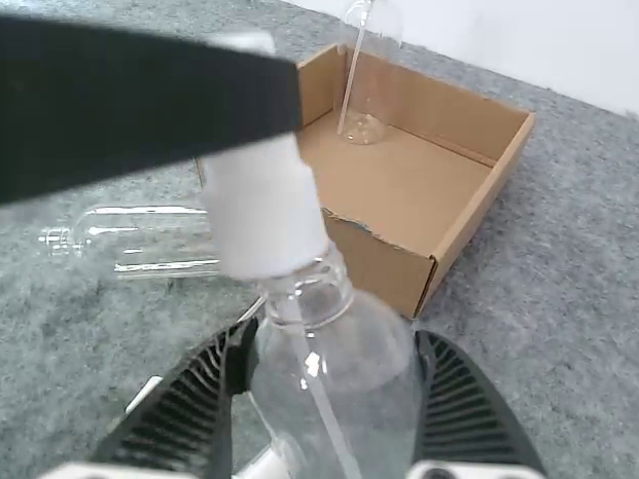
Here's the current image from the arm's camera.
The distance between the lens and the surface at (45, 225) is 29.0 centimeters.
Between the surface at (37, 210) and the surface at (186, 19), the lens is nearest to the surface at (37, 210).
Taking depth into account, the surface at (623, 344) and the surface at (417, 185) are 16.1 centimeters apart.
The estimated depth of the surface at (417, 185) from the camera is 33.7 centimeters.
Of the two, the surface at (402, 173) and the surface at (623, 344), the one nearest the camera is the surface at (623, 344).
